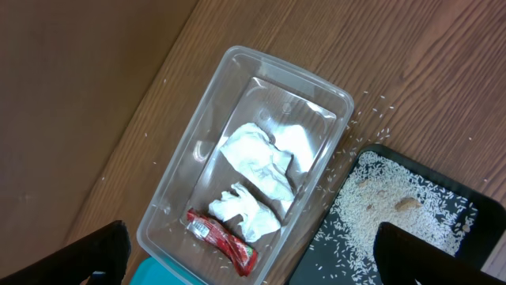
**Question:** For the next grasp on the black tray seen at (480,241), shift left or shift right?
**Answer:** Right.

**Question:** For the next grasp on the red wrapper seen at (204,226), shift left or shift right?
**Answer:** Left.

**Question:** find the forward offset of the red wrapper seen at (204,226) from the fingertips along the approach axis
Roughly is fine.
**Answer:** About 25 cm.

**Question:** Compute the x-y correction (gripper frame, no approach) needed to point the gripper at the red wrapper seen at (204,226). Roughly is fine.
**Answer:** 8 cm to the left, 23 cm down.

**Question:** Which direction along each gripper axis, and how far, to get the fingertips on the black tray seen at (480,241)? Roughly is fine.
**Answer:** 30 cm to the right, 18 cm down, 18 cm forward.

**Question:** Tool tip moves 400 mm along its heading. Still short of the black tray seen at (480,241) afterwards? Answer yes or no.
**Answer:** No.

